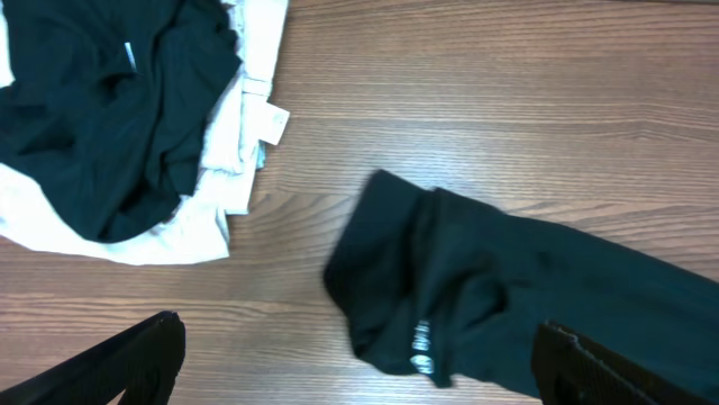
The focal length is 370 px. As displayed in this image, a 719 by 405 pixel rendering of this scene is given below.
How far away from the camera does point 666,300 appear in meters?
0.399

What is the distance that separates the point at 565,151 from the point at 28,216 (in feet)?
1.867

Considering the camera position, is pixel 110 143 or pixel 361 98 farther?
pixel 361 98

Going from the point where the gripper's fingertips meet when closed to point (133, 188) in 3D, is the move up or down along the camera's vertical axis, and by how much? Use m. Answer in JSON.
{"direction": "up", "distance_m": 0.046}

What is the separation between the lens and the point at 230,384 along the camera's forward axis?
0.402 metres

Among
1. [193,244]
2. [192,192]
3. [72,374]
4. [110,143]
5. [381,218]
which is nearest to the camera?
[72,374]

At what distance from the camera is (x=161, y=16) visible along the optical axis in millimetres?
283

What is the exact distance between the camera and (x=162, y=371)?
86 millimetres

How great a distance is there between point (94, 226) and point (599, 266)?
19.18 inches

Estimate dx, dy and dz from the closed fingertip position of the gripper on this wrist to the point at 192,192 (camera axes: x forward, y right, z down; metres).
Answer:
(0.240, -0.154, -0.043)

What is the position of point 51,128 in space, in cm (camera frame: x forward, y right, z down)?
(28.6, -24.5, -5.9)

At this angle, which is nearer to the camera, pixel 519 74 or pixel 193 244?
pixel 193 244

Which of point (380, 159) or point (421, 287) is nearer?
point (421, 287)

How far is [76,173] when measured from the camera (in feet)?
0.925

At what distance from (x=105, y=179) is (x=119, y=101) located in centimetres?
7.0

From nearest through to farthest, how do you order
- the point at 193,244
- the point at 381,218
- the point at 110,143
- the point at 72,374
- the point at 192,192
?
the point at 72,374
the point at 110,143
the point at 192,192
the point at 193,244
the point at 381,218

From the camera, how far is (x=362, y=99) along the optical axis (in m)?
0.433

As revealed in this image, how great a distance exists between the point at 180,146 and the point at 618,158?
0.481 m

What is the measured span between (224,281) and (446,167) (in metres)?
0.287

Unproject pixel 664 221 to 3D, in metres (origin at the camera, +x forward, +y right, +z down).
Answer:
(0.434, 0.366, 0.021)

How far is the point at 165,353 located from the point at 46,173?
283mm

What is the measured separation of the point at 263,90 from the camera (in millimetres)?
364

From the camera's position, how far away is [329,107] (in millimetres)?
430

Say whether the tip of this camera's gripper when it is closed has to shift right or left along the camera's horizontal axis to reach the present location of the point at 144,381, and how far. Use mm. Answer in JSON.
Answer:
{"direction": "left", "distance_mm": 47}

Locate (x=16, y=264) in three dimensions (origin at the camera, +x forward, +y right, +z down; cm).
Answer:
(40.3, -38.4, 6.8)

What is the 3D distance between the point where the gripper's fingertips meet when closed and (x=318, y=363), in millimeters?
347

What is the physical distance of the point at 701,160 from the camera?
442 millimetres
